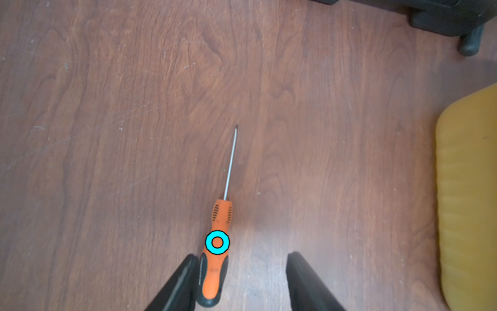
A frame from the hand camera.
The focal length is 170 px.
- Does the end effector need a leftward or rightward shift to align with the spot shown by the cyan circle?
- Left
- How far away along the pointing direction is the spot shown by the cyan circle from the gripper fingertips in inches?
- 1.7 inches
